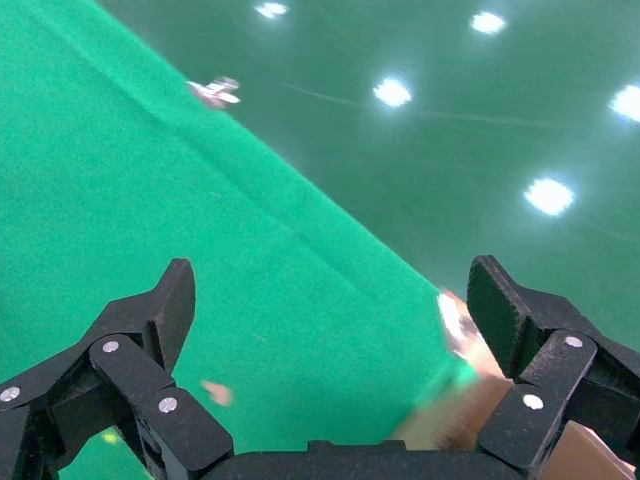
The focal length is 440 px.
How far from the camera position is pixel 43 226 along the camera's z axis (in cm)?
54.3

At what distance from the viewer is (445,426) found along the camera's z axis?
0.468 metres

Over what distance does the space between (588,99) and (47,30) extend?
2.930ft

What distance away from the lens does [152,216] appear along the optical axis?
1.834 ft

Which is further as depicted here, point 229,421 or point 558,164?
point 558,164

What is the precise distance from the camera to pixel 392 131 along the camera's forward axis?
0.660 m

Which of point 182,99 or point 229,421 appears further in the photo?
point 182,99

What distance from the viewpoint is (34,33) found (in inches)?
27.58

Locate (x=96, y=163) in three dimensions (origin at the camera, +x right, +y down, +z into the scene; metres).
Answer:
(-0.309, -0.106, 0.591)

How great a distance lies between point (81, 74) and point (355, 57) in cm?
43.6

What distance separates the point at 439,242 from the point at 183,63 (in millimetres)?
491

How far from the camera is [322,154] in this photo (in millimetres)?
633

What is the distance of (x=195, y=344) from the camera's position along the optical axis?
0.497 meters

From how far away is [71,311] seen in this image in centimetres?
49.8

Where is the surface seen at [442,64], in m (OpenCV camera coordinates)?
(0.202, -0.291, 0.730)

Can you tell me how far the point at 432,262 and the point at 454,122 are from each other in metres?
0.242

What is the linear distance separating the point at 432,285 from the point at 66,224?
0.473 metres

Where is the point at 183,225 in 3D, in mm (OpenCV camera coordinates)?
(-176, -19, 557)

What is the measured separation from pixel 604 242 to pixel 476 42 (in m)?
0.394

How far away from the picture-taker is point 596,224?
61.3 cm
